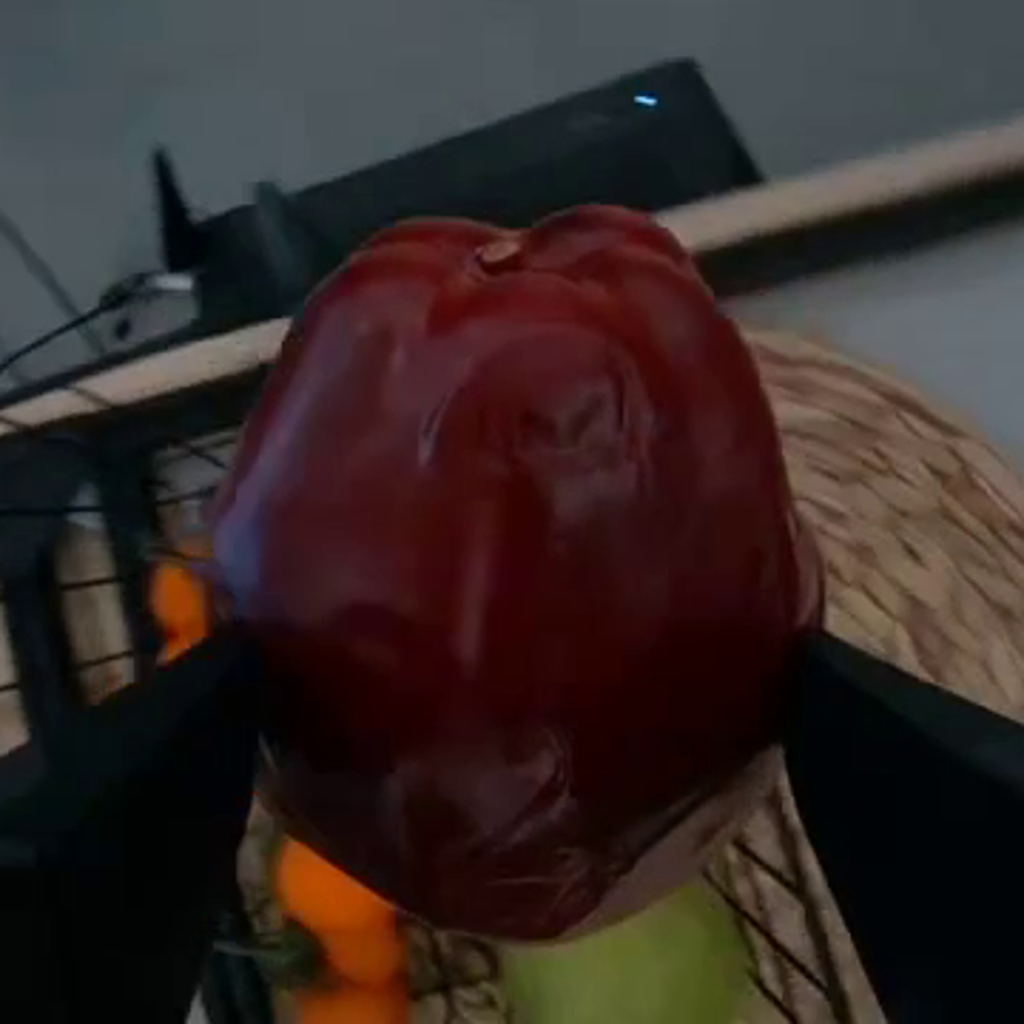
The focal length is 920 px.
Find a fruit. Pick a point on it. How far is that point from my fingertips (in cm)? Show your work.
Where the fingertips would meet: pixel (532, 681), depth ≈ 11.0 cm
Fruit: pixel (519, 570), depth ≈ 8.8 cm
Ahead = object depth − fingertip depth = 8.8 − 11.0 = -2.2 cm
Right of the fingertips ≈ -0.3 cm
Down from the fingertips ≈ -1.4 cm
Straight-line distance = √(ahead² + right² + down²) = √((-2.2)² + (-0.3)² + (-1.4)²) = 2.6 cm
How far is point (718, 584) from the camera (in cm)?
9.4
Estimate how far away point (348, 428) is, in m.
0.093
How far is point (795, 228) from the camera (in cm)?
36.4
